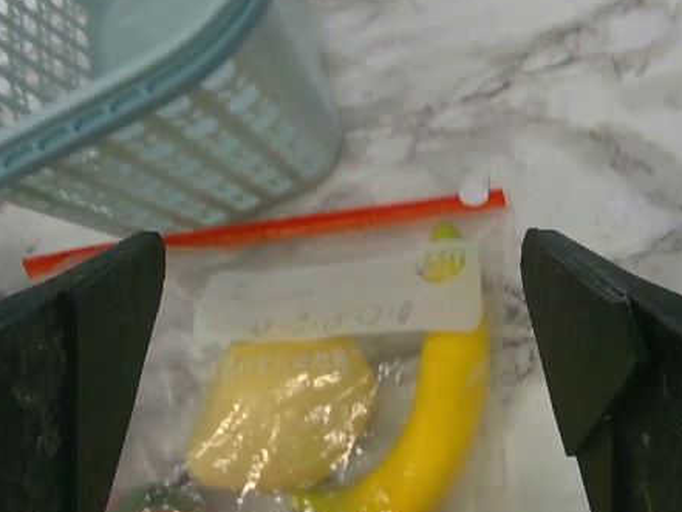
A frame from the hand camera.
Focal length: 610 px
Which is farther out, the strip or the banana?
The strip.

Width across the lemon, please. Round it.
8 centimetres.

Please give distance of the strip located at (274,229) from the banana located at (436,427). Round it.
14 centimetres.

